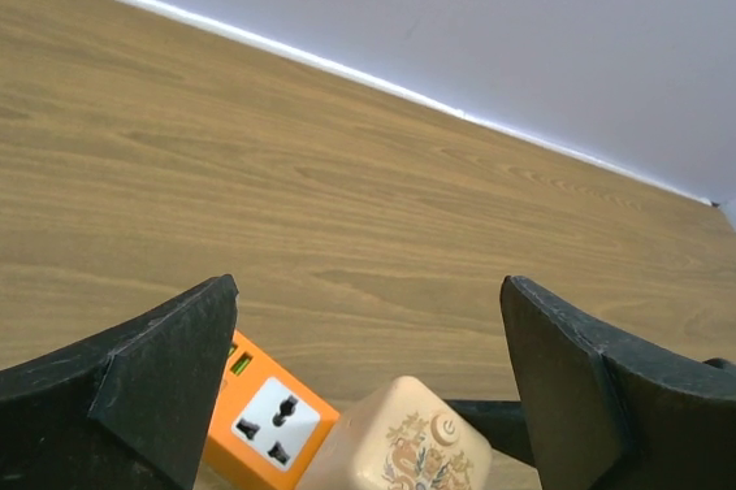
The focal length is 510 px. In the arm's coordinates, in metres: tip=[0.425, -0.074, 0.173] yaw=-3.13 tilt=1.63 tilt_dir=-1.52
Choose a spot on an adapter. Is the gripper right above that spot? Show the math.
Adapter: pixel (271, 421)
Going straight down, the gripper lands at: (242, 435)
Gap right in the image ≈ 0.012 m
Gap up in the image ≈ 0.009 m
Image right, in the arm's axes = (cos(yaw), sin(yaw)) = (cos(-3.13), sin(-3.13)) = (-1.000, -0.012)
Image up, in the arm's axes = (-sin(yaw), cos(yaw)) = (0.012, -1.000)
Move = gap right * image right + gap up * image up = 0.012 * (-1.000, -0.012) + 0.009 * (0.012, -1.000) = (-0.012, -0.009) m
Goal = tip + move = (0.425, -0.074) + (-0.012, -0.009) = (0.413, -0.083) m
Distance to move = sqrt((-0.012)^2 + (-0.009)^2) = 0.015 m
Lined up (within 0.02 m)? 0.015 < 0.02, so yes
